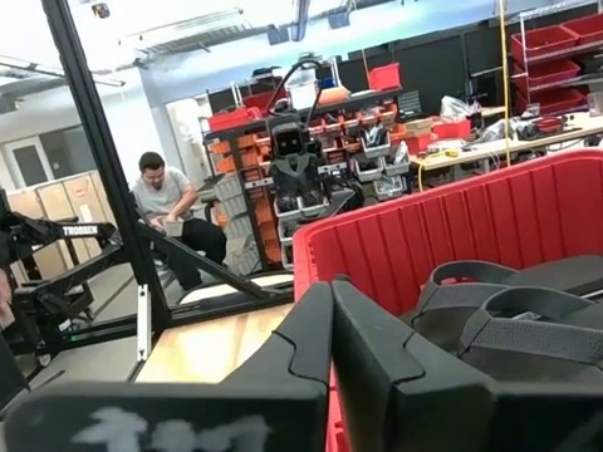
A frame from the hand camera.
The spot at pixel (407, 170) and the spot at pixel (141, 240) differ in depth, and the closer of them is the spot at pixel (141, 240).
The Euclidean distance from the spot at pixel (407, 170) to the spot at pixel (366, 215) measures 179.0 cm.
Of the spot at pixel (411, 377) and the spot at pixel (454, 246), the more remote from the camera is the spot at pixel (454, 246).
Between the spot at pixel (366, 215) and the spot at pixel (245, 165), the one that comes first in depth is the spot at pixel (366, 215).
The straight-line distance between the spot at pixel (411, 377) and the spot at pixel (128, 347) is 86.2 cm.
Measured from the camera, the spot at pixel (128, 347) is 80.5 cm away.
